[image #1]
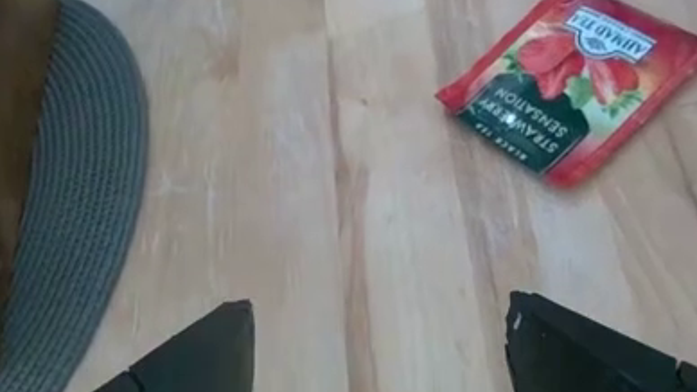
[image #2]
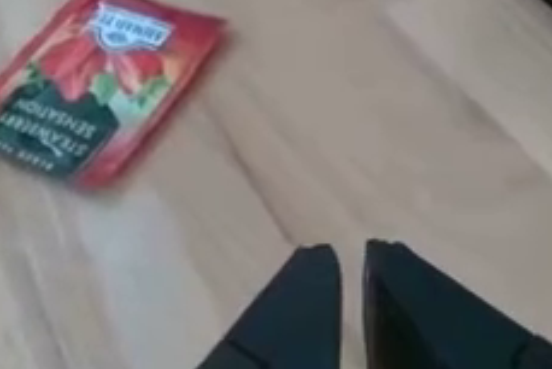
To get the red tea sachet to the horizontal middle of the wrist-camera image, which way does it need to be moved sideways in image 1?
left
